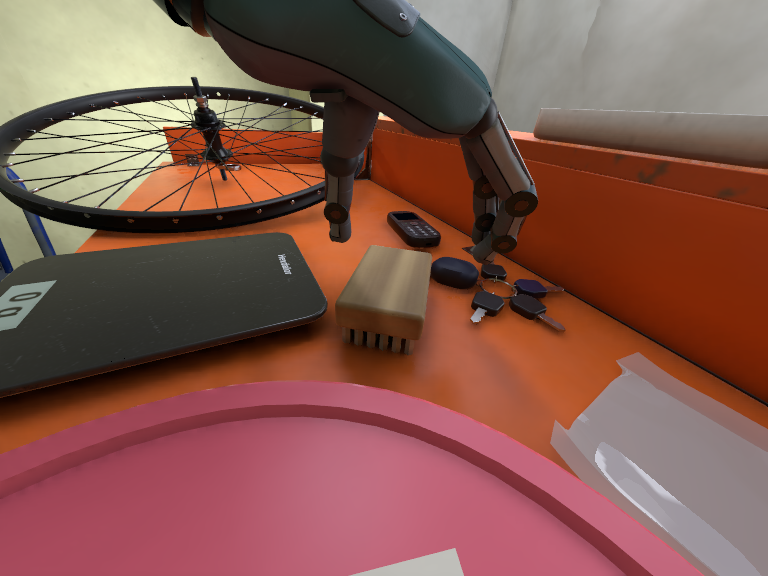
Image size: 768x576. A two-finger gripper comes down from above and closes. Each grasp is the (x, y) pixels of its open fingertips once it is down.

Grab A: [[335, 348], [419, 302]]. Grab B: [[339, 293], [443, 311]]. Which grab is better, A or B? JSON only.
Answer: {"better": "B", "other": "finger_hits_object"}

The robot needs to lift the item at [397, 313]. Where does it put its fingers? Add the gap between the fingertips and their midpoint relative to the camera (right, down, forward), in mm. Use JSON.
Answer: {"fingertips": [[329, 318], [437, 305]], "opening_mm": 89, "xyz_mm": [2, 19, 223]}

